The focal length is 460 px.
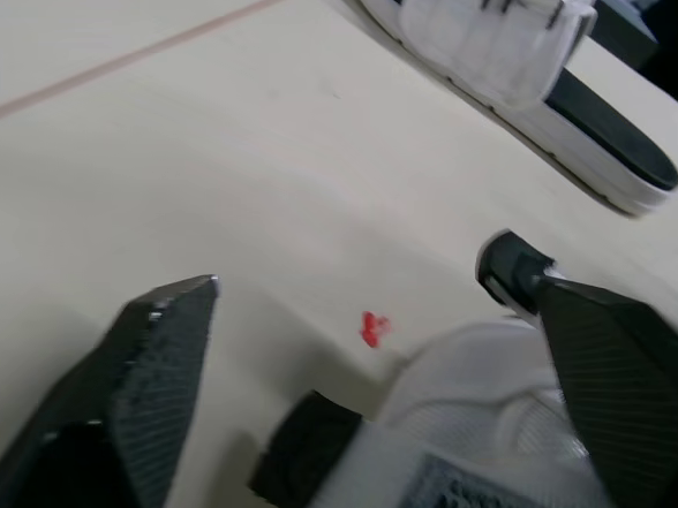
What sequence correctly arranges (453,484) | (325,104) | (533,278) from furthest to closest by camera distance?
1. (325,104)
2. (533,278)
3. (453,484)

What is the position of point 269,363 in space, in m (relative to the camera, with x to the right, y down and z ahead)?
(-0.020, 0.031, 0.130)

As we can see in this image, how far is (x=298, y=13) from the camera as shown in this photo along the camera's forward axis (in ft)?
0.892

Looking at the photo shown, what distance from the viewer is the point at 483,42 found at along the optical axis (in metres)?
0.271

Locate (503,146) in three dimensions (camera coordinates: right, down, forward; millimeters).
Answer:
(102, -66, 281)

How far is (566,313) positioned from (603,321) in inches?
0.46

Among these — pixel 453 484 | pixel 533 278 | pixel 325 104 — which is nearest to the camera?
pixel 453 484

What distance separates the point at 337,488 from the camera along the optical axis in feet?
0.269

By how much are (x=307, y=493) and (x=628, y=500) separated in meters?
0.053

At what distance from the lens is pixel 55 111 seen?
0.511 feet

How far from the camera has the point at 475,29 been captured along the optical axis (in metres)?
0.269

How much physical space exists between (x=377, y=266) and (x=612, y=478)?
11.0 centimetres

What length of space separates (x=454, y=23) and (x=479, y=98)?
0.049 m

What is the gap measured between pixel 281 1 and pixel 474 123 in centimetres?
13.9

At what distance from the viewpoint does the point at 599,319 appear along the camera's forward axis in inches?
3.07

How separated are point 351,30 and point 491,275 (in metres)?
0.229

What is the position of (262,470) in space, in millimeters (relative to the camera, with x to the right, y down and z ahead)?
(-16, 45, 93)

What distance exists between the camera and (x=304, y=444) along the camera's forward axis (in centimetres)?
9.2

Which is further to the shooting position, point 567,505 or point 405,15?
point 405,15

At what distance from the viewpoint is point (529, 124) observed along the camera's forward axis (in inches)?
11.40

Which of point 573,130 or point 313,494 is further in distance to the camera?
point 573,130

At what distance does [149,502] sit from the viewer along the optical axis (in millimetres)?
65

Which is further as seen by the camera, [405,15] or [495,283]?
[405,15]
